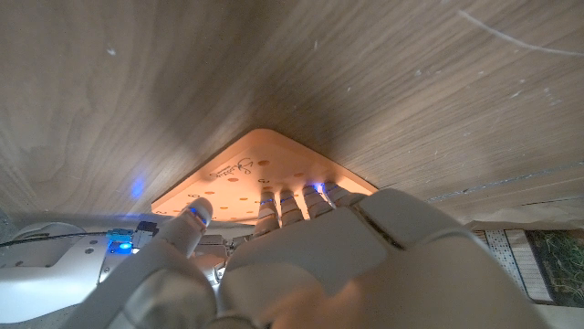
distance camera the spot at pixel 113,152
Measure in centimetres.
Estimated at 14.2 cm.
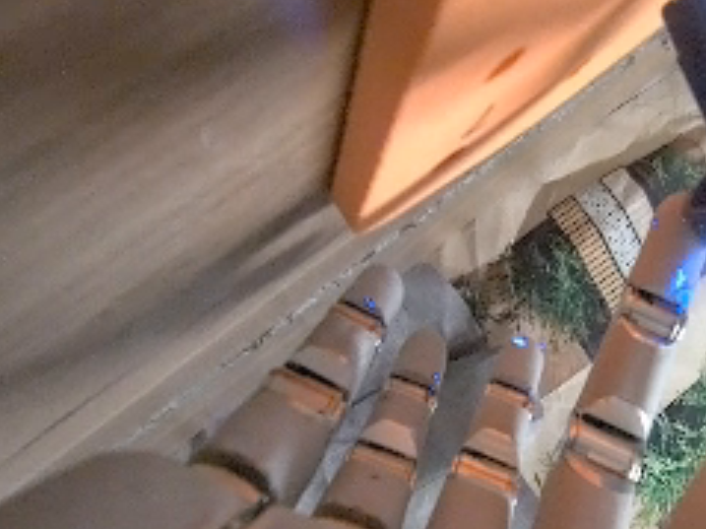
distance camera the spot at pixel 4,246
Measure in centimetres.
Estimated at 8.9 cm.
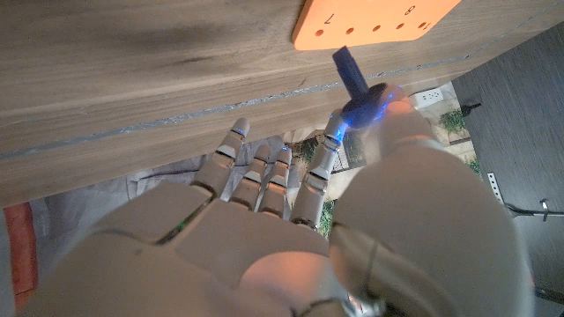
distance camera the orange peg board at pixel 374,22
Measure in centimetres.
Estimated at 22.7 cm.
